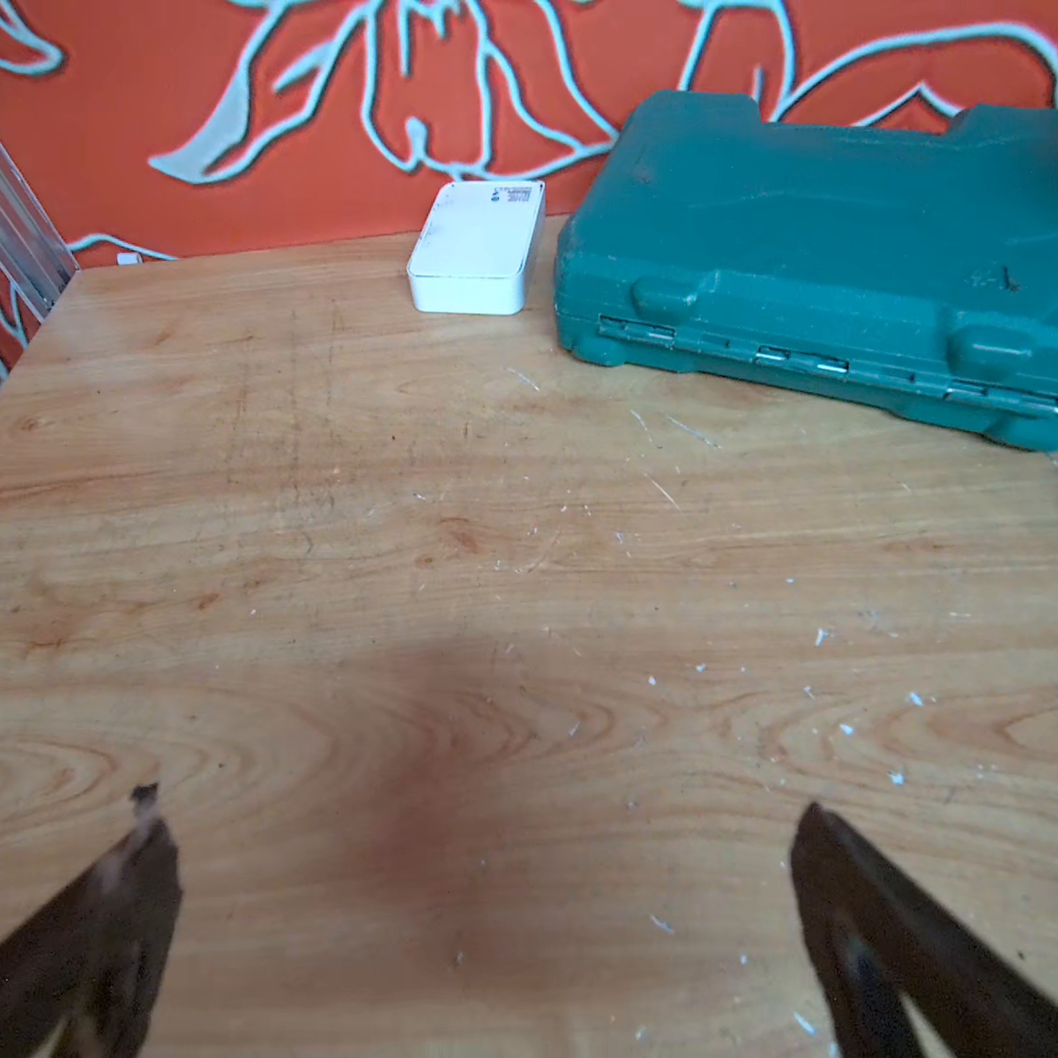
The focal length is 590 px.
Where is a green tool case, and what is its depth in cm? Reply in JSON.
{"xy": [945, 280], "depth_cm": 23.8}
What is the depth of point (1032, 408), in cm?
23.2
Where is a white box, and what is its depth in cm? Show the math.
Position in the image: (469, 266)
Opposite edges: (416, 244), (531, 248)
Span in pixels = sqrt((531 - 416)^2 + (248 - 244)^2) = 115 px
Actual span ≈ 7.1 cm
Distance = focal length * actual span / span in pixels = 590 * 7.1 / 115 = 36.4 cm
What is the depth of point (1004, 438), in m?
0.247
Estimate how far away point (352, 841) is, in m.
0.197
